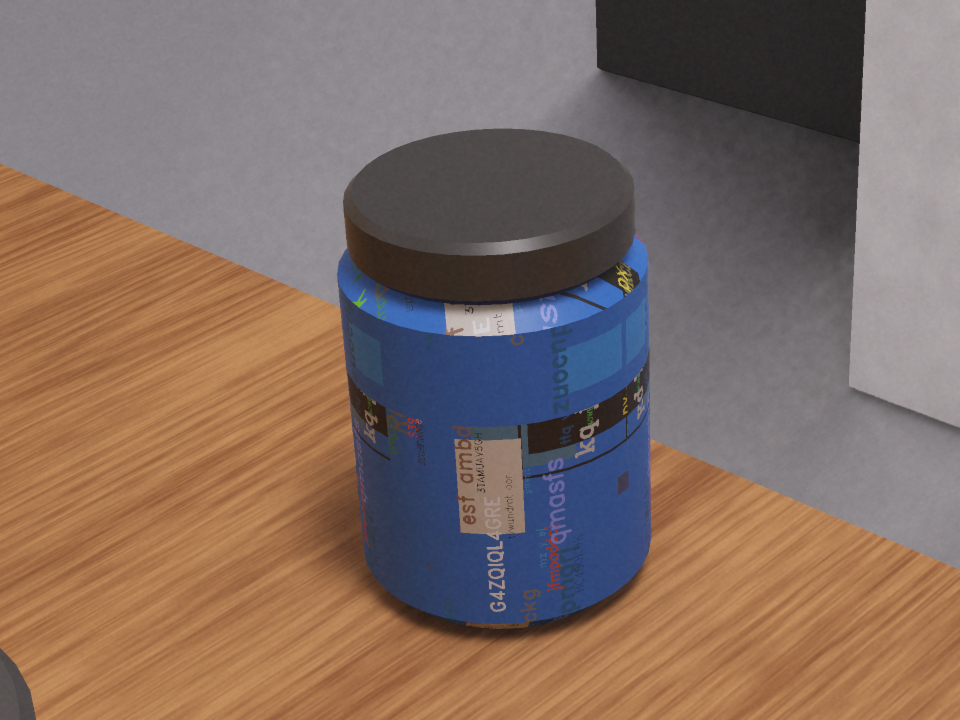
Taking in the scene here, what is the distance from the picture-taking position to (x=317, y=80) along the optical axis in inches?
110.45

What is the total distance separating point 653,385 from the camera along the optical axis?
2.02m

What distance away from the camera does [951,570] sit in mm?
488

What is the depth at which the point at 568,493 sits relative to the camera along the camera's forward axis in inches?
17.90

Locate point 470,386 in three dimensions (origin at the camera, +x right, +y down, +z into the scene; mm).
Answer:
(-2, 6, 438)

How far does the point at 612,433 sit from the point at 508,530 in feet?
0.11

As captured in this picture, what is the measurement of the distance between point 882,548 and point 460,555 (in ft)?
0.36

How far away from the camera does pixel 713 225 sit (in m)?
2.33

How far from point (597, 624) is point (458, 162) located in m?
0.12

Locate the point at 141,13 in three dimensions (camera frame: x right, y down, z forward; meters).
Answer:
(-0.524, -0.537, 3.091)

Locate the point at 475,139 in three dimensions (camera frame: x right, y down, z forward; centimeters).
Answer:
(-0.1, -5.2, 47.4)

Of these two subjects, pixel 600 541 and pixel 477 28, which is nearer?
pixel 600 541

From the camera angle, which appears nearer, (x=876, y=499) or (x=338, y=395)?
(x=338, y=395)

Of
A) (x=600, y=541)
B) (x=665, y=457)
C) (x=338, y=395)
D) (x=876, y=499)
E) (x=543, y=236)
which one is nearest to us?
(x=543, y=236)

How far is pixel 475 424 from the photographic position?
44.2 cm

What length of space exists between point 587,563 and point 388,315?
78mm

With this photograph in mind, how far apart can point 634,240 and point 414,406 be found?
6.5 centimetres

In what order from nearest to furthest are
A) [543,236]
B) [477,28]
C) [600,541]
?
[543,236]
[600,541]
[477,28]

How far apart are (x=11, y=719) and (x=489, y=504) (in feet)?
0.61

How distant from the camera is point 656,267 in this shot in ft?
7.38

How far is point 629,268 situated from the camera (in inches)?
17.70

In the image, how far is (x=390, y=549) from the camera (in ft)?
1.55

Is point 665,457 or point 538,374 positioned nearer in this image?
point 538,374
